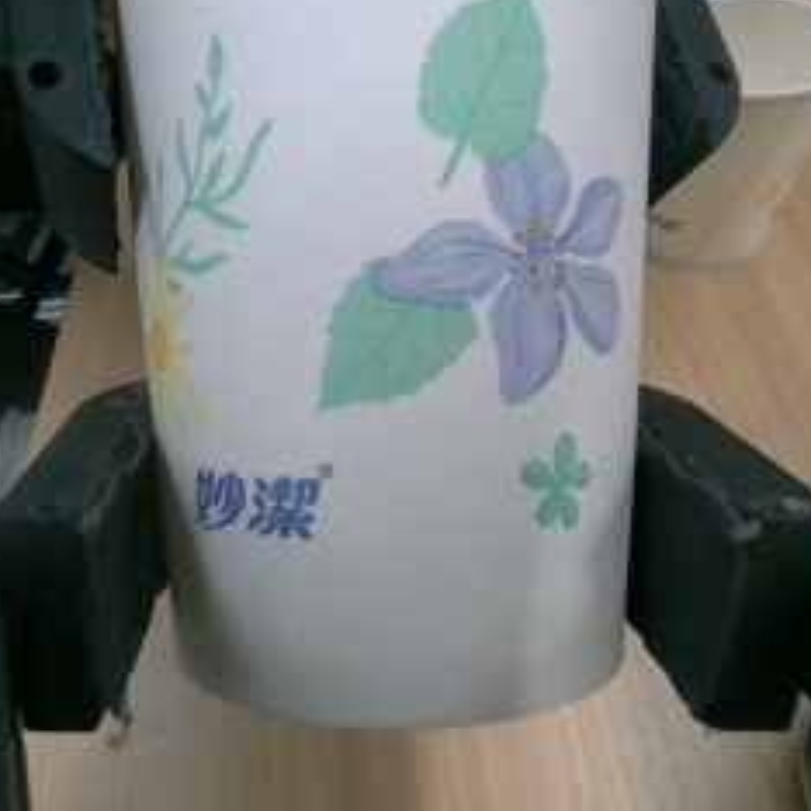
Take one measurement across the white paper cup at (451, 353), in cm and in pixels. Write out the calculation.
Physical size ≈ 5.1 cm
Endpoints: (147, 353), (635, 353)
Size in pixels = 635 − 147 = 488 px
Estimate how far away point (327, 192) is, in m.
0.07
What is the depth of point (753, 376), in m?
0.26
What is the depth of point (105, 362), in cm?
31.5
